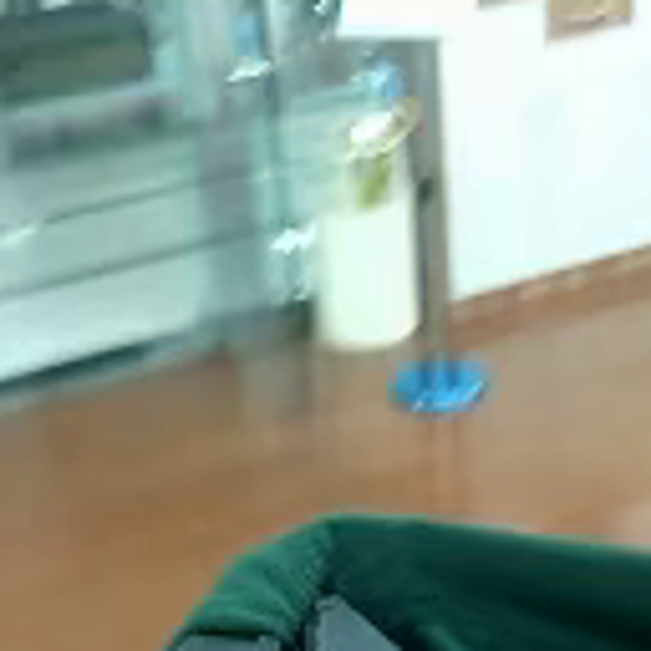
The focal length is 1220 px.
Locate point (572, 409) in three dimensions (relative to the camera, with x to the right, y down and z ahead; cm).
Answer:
(28.7, 9.8, 142.3)

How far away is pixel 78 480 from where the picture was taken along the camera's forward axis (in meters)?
1.377

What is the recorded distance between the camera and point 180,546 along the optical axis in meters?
1.243

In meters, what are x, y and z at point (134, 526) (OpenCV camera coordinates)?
(-0.202, 0.213, 1.282)

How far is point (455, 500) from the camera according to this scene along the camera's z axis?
1274 millimetres

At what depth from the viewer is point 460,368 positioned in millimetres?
1527

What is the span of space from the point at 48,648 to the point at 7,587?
11.5 centimetres

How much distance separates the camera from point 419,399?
57.71 inches

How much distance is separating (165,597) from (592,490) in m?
0.456

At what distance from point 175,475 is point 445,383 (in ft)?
1.158

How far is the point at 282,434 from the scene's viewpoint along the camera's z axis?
142.6 cm

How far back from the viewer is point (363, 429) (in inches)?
55.85

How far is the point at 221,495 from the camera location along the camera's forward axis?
4.340 feet

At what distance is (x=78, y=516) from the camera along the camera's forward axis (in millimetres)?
1310

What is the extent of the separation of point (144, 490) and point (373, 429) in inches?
10.78

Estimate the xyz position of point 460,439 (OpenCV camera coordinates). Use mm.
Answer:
(152, 129, 1380)
